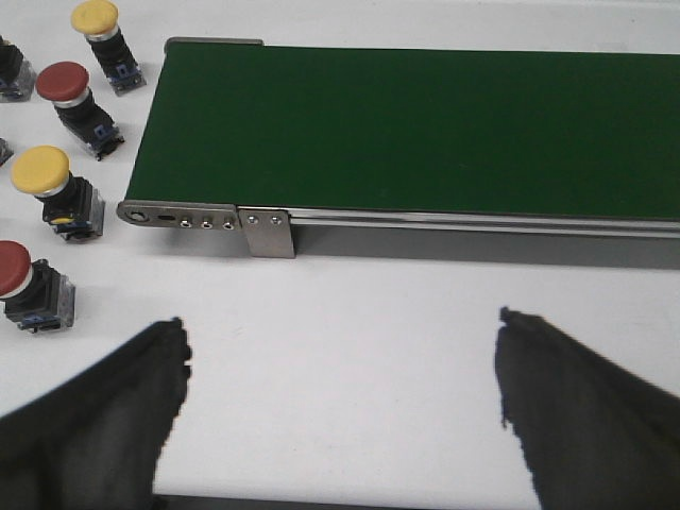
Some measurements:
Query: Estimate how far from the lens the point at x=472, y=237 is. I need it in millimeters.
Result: 410 mm
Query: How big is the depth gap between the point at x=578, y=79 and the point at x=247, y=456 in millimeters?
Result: 58 mm
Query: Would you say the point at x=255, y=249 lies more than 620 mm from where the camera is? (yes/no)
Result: no
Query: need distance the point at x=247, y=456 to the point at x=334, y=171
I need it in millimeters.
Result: 194 mm
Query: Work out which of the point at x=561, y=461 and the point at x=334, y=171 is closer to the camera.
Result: the point at x=561, y=461
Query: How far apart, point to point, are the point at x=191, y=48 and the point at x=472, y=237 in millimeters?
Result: 266 mm
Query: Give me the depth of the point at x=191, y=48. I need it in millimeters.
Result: 413 mm
